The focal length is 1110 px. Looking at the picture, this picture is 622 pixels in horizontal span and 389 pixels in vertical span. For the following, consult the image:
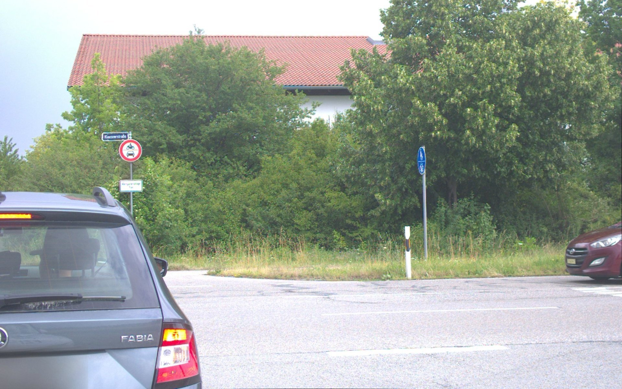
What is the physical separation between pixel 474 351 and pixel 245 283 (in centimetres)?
1137

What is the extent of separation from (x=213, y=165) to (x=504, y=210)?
9417mm

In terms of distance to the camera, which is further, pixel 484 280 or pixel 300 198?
pixel 300 198

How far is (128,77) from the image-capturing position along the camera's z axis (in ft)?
135

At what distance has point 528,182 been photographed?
32196 mm

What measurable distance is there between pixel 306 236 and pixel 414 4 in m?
7.30

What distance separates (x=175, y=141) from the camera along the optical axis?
1392 inches

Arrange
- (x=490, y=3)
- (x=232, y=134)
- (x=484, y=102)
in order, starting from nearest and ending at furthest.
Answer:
(x=484, y=102)
(x=490, y=3)
(x=232, y=134)

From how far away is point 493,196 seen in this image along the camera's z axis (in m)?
34.4

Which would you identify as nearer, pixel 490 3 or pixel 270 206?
pixel 490 3

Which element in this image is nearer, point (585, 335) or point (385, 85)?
point (585, 335)

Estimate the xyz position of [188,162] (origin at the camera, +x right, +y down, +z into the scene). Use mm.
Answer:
(-3775, -880, 34864)

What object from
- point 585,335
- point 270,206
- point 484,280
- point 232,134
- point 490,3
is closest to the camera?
point 585,335

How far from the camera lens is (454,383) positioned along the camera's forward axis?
8.47 m

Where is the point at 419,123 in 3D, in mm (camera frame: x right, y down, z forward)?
(2896, -1737, 29169)

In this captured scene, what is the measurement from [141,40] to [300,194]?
26.2 m

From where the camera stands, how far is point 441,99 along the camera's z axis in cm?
2973

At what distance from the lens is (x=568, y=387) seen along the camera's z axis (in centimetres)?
821

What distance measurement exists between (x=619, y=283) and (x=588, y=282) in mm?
561

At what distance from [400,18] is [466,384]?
80.0ft

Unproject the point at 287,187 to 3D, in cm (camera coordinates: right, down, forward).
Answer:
(-64, -8, 3341)

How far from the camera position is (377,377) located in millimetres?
8788

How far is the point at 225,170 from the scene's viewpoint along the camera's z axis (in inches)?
1411
